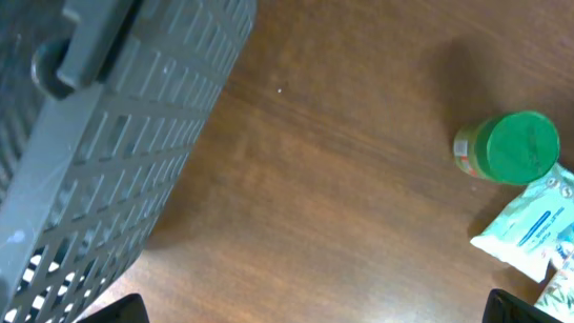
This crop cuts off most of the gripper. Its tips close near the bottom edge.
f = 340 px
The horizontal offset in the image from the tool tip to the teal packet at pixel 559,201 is 24.6cm to the right.
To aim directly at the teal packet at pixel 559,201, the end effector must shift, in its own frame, down.
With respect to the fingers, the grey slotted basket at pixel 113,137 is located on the left.
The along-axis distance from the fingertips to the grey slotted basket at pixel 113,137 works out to 9.7cm.
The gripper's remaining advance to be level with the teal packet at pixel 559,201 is 23.5cm.
